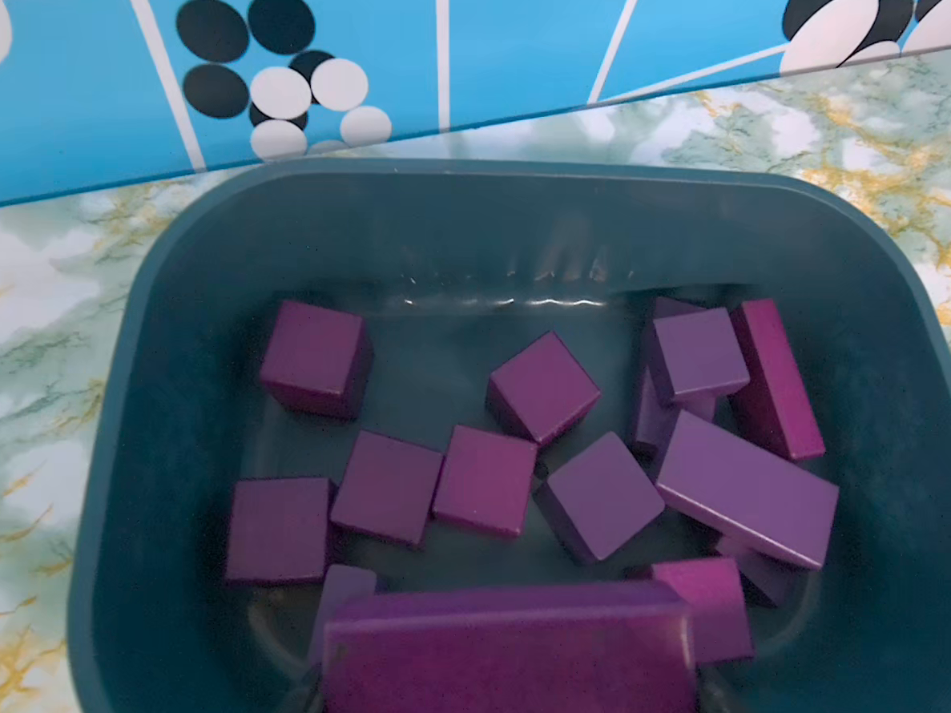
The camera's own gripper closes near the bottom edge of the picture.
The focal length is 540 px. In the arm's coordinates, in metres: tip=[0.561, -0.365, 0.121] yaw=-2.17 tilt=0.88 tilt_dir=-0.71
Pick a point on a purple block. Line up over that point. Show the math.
Purple block: at (505, 700)
Where the gripper would land: (503, 692)
Error right in the image ≈ -0.001 m
Error up in the image ≈ 0.001 m
Image right, in the arm's axes = (cos(yaw), sin(yaw)) = (cos(-2.17), sin(-2.17)) = (-0.564, -0.826)
Image up, in the arm's axes = (-sin(yaw), cos(yaw)) = (0.826, -0.564)
Move = error right × image right + error up × image up = -0.001 × (-0.564, -0.826) + 0.001 × (0.826, -0.564) = (0.001, 0.000) m
Goal = tip + move = (0.561, -0.365) + (0.001, 0.000) = (0.562, -0.365) m
Length of the move = √(0.001² + 0.000²) = 0.001 m
Lined up before the move (within 0.02 m)? 0.001 < 0.02, so yes
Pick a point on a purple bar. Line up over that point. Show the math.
Purple bar: at (746, 493)
Where the gripper would land: (503, 692)
Error right in the image ≈ 0.091 m
Error up in the image ≈ 0.050 m
Image right, in the arm's axes = (cos(yaw), sin(yaw)) = (cos(-2.17), sin(-2.17)) = (-0.564, -0.826)
Image up, in the arm's axes = (-sin(yaw), cos(yaw)) = (0.826, -0.564)
Move = error right × image right + error up × image up = 0.091 × (-0.564, -0.826) + 0.050 × (0.826, -0.564) = (-0.010, -0.103) m
Goal = tip + move = (0.561, -0.365) + (-0.010, -0.103) = (0.551, -0.468) m
Length of the move = √((-0.010)² + (-0.103)²) = 0.103 m
Lined up before the move (within 0.02 m)? 0.103 ≥ 0.02, so no
